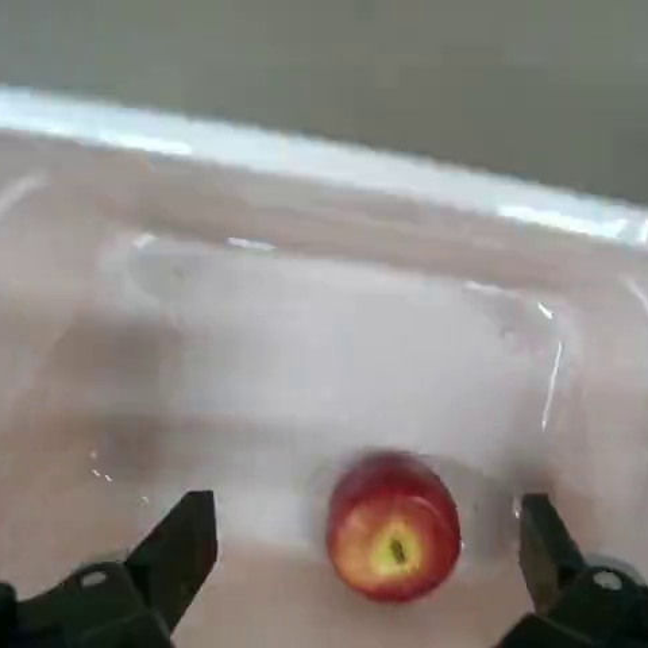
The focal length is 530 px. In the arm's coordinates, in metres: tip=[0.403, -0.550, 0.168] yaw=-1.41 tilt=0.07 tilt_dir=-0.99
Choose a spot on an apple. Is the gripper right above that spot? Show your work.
Apple: at (394, 543)
Spot straight below the gripper: (373, 388)
Gap right in the picture ~ 0.011 m
Gap up in the picture ~ -0.066 m
Picture right, in the arm's axes = (cos(yaw), sin(yaw)) = (cos(-1.41), sin(-1.41)) = (0.160, -0.987)
Picture up, in the arm's axes = (-sin(yaw), cos(yaw)) = (0.987, 0.160)
Move = gap right * picture right + gap up * picture up = 0.011 * (0.160, -0.987) + (-0.066) * (0.987, 0.160) = (-0.063, -0.021) m
Target = tip + move = (0.403, -0.550) + (-0.063, -0.021) = (0.340, -0.571) m
Distance to move = sqrt((-0.063)**2 + (-0.021)**2) = 0.066 m
Lined up (within 0.02 m)? 0.066 >= 0.02, so no
